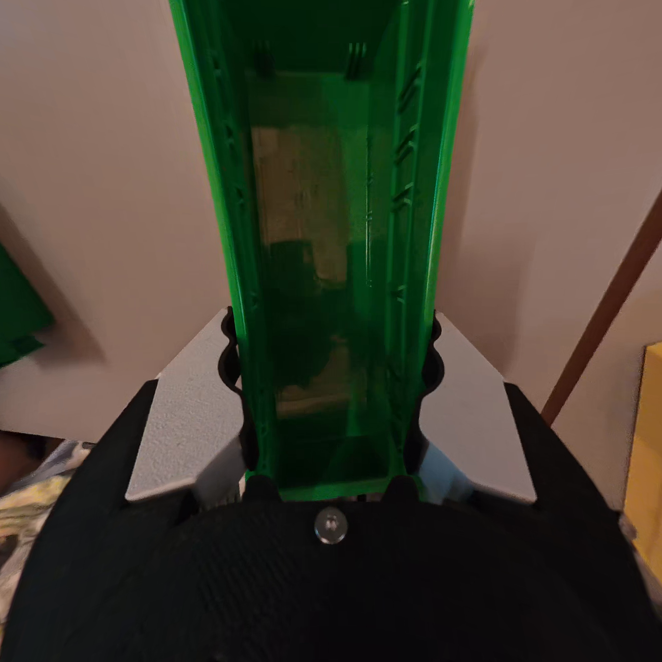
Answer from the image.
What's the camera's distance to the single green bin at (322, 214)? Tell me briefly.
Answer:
About 19.3 centimeters from the camera.
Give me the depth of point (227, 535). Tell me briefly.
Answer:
Around 4.8 centimeters.
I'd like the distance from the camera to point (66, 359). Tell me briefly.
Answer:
Roughly 35.0 centimeters.
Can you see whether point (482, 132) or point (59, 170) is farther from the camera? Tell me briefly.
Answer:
Looks like point (59, 170).
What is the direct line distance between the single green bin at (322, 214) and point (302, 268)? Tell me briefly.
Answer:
Somewhere around 3.9 centimeters.
